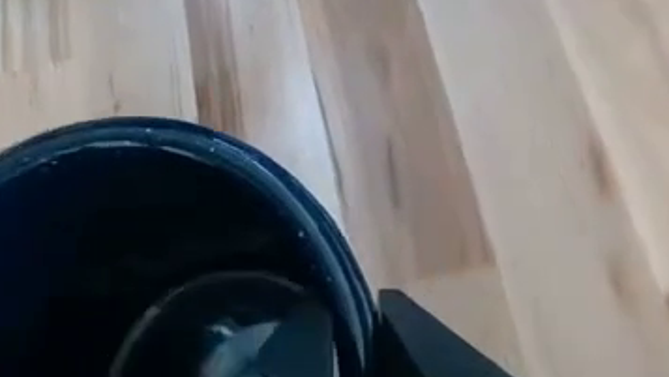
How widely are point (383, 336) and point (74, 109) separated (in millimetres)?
179

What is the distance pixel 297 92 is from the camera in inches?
8.71

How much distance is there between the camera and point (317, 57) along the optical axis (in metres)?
0.226

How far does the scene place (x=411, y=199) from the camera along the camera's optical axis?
202 millimetres

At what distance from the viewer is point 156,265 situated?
0.488 ft

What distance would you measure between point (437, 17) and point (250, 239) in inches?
4.95

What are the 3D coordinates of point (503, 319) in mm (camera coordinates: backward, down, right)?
(-184, 39, 50)

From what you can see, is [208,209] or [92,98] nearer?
[208,209]

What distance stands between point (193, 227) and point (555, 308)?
4.38 inches

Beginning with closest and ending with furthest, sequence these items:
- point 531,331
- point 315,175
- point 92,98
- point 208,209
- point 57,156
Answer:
1. point 57,156
2. point 208,209
3. point 531,331
4. point 315,175
5. point 92,98

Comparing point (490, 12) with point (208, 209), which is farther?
point (490, 12)

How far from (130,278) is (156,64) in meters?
0.111

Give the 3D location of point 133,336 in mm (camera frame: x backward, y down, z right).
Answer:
(-154, 38, -52)

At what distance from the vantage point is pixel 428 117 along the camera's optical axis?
21.3cm

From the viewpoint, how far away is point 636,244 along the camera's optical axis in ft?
0.622

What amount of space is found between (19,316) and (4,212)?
0.091 feet

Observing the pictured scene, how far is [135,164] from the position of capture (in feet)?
0.383

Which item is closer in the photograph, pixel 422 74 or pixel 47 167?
pixel 47 167

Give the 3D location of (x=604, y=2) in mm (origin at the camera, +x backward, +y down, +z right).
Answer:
(-223, -65, 95)

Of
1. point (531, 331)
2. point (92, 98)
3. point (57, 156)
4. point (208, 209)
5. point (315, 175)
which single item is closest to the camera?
point (57, 156)

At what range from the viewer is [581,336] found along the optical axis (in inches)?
7.10

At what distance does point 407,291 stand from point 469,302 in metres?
0.019

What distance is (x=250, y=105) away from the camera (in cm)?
22.1
